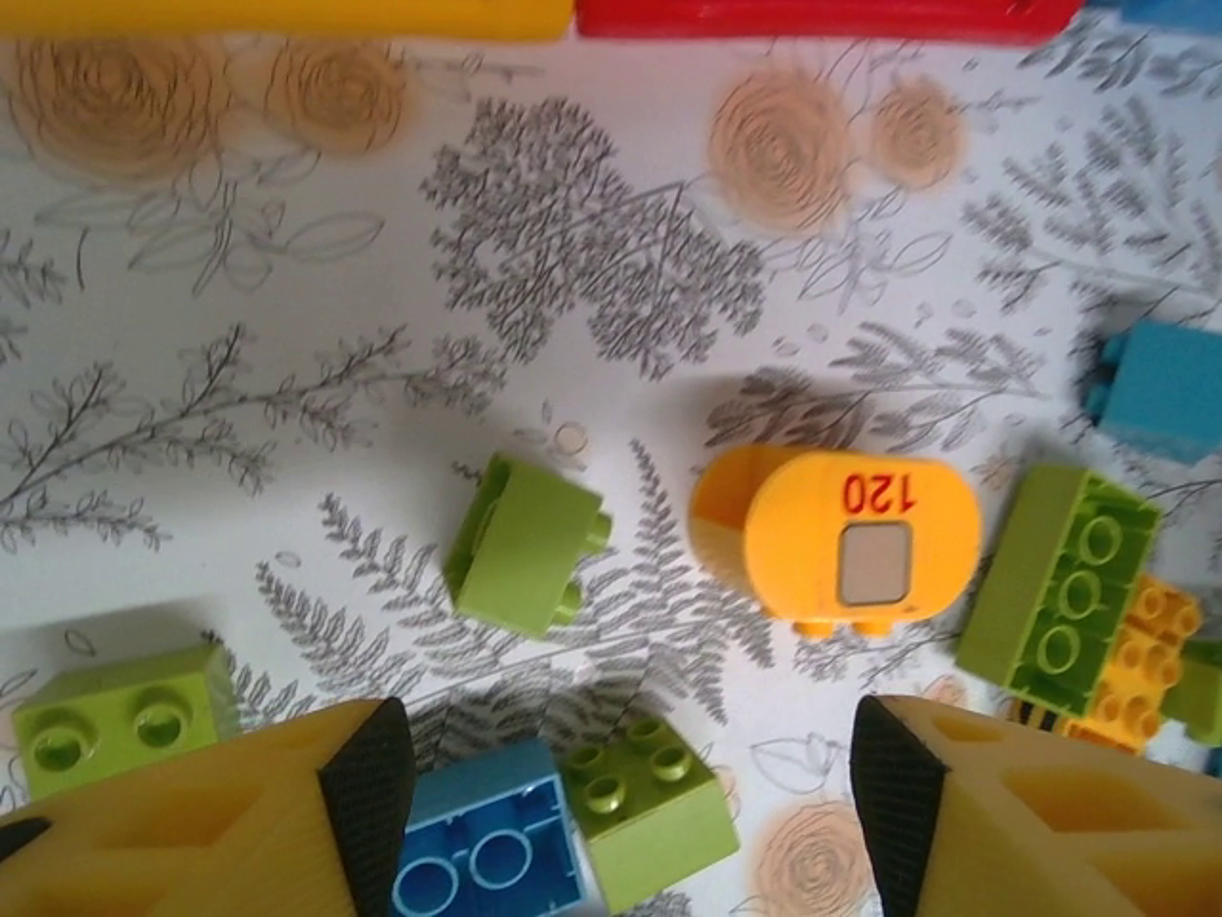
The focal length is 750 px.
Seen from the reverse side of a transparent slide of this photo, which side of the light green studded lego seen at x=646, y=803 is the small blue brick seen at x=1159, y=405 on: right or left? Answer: left
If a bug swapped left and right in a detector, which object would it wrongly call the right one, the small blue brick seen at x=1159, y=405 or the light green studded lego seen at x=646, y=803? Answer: the light green studded lego
